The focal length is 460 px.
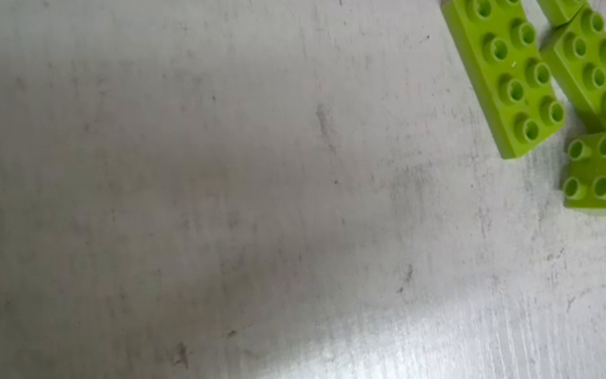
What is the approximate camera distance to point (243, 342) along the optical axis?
0.486 ft

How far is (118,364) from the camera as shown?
0.140 meters

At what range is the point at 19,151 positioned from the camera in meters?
0.136

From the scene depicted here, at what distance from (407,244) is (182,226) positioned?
74 mm

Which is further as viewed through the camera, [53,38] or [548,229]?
[548,229]

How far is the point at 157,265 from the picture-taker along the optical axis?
0.469ft

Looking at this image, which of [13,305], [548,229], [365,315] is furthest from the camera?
[548,229]

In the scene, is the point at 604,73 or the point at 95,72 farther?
the point at 604,73

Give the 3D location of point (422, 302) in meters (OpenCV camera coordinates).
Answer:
(0.044, 0.039, 0.163)

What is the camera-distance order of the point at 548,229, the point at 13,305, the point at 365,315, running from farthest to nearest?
the point at 548,229 > the point at 365,315 > the point at 13,305

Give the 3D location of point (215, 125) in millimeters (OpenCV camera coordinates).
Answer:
(-24, -18, 147)

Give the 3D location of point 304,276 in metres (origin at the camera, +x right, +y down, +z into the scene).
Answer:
(0.002, 0.026, 0.153)

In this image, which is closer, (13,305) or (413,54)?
(13,305)

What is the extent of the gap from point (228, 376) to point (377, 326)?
0.049m

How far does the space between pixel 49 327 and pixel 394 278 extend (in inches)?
3.85

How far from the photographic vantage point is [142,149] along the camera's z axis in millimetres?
143

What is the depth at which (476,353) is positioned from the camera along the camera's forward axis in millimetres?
168

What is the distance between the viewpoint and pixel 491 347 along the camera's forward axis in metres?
0.170

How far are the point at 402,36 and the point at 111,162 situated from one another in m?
0.100

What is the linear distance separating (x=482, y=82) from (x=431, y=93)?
0.021m

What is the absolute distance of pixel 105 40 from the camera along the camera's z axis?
0.141m

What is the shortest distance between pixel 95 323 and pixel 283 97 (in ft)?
0.256

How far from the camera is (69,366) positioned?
0.138 metres
